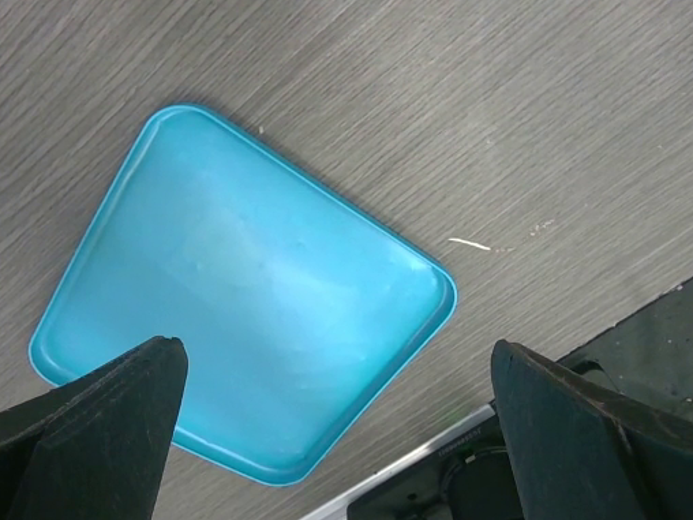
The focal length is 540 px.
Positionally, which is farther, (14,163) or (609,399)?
(14,163)

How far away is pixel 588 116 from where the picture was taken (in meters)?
0.27

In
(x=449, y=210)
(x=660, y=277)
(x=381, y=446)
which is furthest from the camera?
(x=381, y=446)

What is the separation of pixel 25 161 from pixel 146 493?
21.1 centimetres

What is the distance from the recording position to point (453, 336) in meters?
0.32

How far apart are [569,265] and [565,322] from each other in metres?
0.04

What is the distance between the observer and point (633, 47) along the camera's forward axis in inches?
10.04

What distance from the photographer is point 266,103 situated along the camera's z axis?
25.9 centimetres

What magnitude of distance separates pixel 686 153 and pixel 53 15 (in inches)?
12.31

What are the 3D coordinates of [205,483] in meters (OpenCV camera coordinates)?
(-0.096, 0.152, 0.355)

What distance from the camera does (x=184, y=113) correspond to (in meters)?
0.26

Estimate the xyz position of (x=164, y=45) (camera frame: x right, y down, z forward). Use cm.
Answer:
(-8.3, -9.7, 24.7)

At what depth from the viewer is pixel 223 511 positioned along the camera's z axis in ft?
1.20

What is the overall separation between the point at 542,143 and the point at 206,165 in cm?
16.9

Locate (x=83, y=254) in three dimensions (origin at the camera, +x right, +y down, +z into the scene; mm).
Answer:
(-140, -3, 285)

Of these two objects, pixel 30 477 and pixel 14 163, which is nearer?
pixel 30 477

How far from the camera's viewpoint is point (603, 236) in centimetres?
29.4

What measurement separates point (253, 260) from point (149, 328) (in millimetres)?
75

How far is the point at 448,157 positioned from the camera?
0.27 meters

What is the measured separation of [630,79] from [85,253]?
29.1 centimetres

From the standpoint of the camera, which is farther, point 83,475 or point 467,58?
point 467,58

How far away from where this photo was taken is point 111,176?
27.0 cm

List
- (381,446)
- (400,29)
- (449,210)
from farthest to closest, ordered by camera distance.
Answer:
(381,446) → (449,210) → (400,29)
